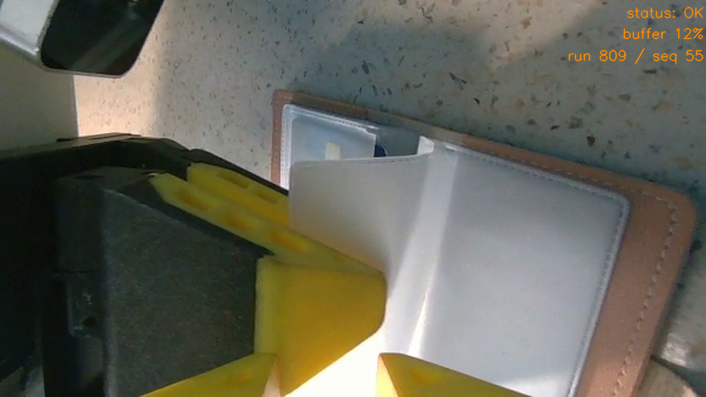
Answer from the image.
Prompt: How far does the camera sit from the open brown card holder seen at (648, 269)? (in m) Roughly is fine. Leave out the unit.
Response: 0.10

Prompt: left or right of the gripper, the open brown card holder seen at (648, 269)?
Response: right

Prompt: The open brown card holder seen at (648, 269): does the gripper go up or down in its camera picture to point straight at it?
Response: up

